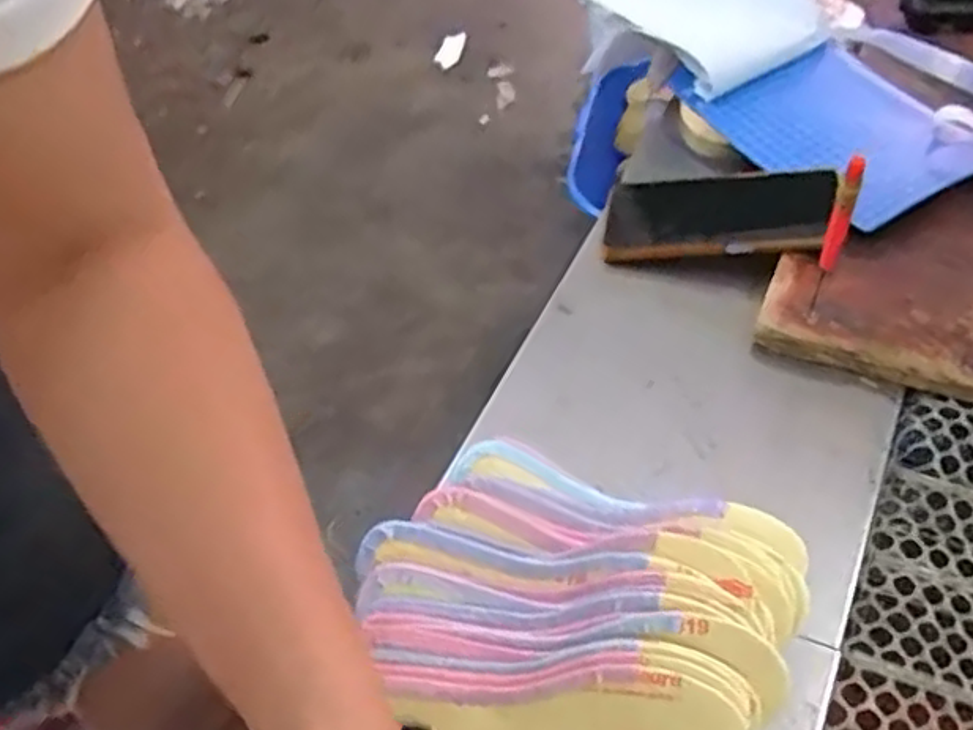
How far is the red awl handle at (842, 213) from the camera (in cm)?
47.6
